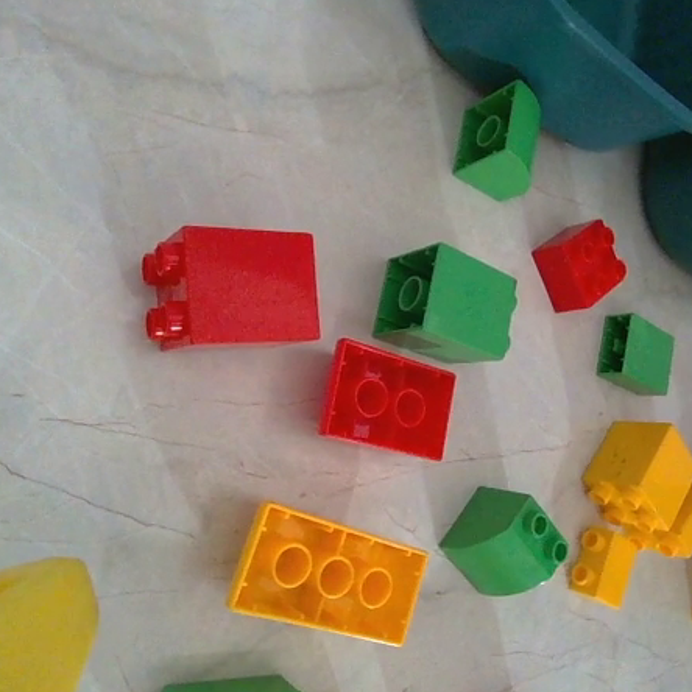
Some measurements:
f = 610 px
(1) In the camera view, does sliding the red lego at pixel (233, 285) away from the green brick at pixel (502, 543) mean moving it left or right?
A) right B) left
Solution: B
(2) Which side of the image centre is crowded by the red lego at pixel (233, 285), left or right?
A) right B) left
Solution: B
(3) Always grabbing the rightmost remaining item in view, which of the orange-yellow brick at pixel (312, 571) or the yellow brick at pixel (602, 568) gets picked second?
A) the orange-yellow brick B) the yellow brick
Solution: A
(4) If the robot pushed the orange-yellow brick at pixel (312, 571) sideways toward the yellow brick at pixel (602, 568), would it push to the right or left, as seen by the camera?
A) right B) left
Solution: A
(5) If the image is read out row by row starting from the top, is the red lego at pixel (233, 285) reached before the green brick at pixel (502, 543)?
A) no B) yes
Solution: B
